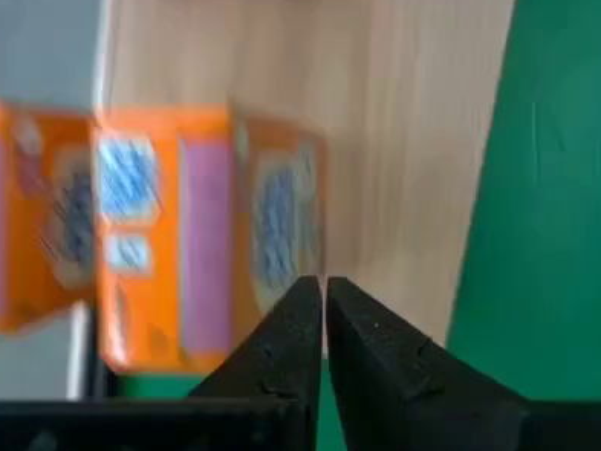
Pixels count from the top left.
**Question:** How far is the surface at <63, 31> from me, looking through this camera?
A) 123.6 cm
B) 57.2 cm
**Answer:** A

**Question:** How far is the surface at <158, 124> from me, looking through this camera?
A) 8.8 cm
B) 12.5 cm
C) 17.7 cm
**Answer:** B

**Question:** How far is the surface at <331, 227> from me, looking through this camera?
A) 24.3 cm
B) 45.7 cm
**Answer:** A

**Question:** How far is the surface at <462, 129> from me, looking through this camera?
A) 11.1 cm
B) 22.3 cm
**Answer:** B

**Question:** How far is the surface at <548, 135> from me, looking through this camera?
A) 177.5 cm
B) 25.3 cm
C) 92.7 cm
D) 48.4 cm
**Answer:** B

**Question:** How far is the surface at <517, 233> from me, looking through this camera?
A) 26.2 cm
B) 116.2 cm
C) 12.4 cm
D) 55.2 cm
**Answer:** A

